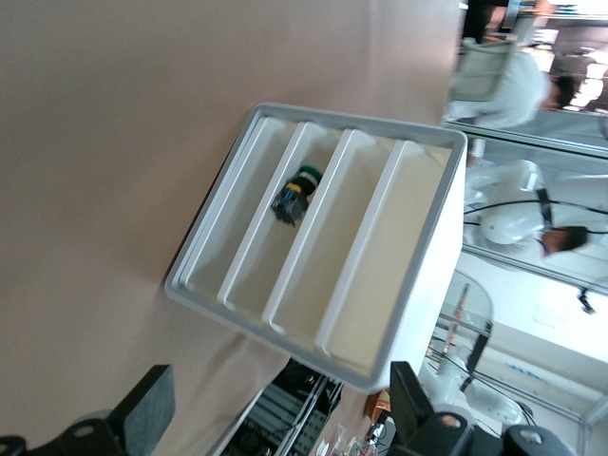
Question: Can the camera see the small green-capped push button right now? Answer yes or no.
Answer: Yes

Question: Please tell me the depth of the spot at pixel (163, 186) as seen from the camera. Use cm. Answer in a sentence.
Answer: The camera is 43.5 cm from the spot at pixel (163, 186).

